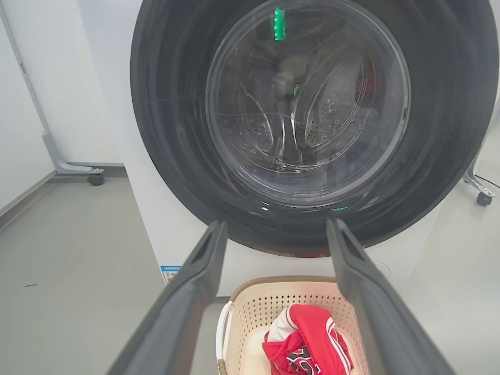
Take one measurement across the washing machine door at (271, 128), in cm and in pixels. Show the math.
Actual size ≈ 43.2 cm
Opposite edges: (138, 128), (486, 128)
Apparent size = 486 - 138 = 348 px
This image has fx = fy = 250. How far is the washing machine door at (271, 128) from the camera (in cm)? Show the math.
Depth = focal length * actual size / apparent size = 250 * 43.2 / 348 = 31.0 cm
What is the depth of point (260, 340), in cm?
48.6
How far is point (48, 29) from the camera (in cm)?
74.9
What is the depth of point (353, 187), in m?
0.413
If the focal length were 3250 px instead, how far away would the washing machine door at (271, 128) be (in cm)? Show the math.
Depth = focal length * actual size / apparent size = 3250 * 43.2 / 348 = 403.4 cm
